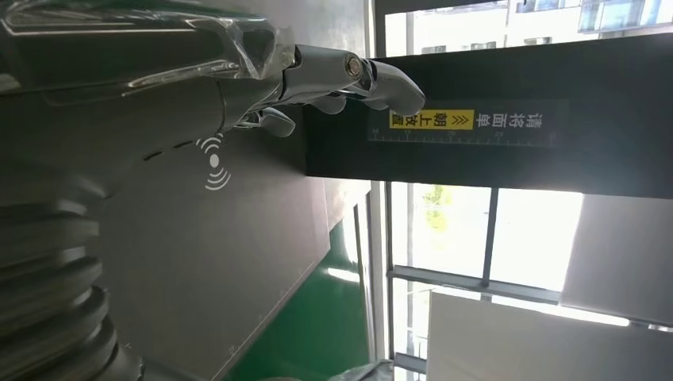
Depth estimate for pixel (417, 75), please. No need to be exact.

That's 348mm.

